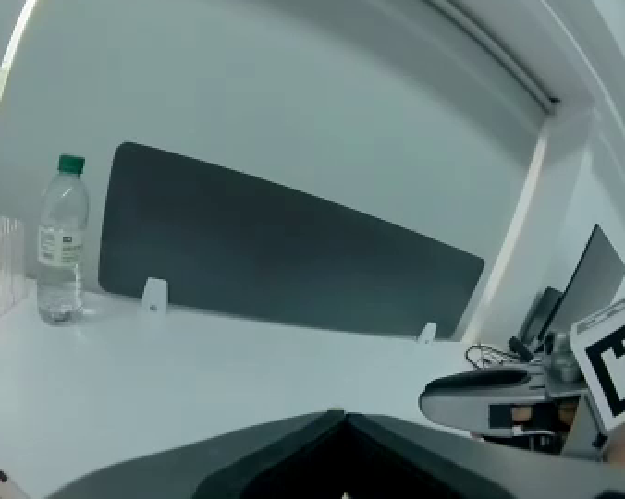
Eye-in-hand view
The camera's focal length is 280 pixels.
Query: quick check: the spot at pixel [309, 89] or the spot at pixel [409, 194] closer to cam?
Result: the spot at pixel [309, 89]
Query: Is the spot at pixel [350, 167] or the spot at pixel [250, 350] the nearer one?
Result: the spot at pixel [250, 350]
Query: Depth estimate for the spot at pixel [274, 265], please.
Result: 476 mm
Query: What's the range from the camera to the spot at pixel [324, 48]?
Result: 670 mm
Query: How far is the spot at pixel [324, 48] located from the spot at pixel [250, 350]?
Result: 745 mm
Query: From the camera, how far is the spot at pixel [507, 407]?
Result: 155 mm
